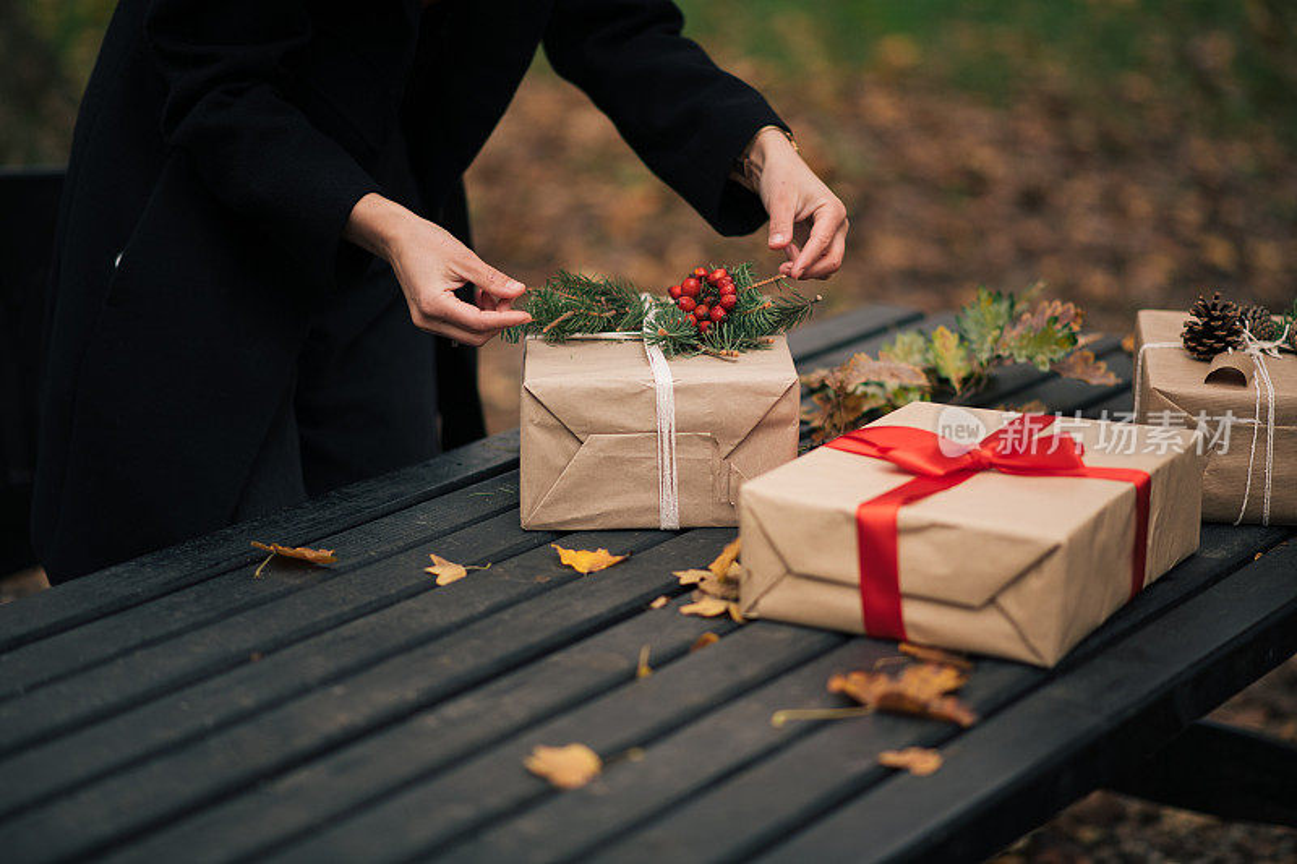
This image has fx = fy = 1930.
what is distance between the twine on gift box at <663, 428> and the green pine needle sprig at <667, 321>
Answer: 9 cm
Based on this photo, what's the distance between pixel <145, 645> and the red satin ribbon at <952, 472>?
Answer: 51 cm
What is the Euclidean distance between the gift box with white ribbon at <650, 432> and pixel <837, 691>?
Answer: 26 cm
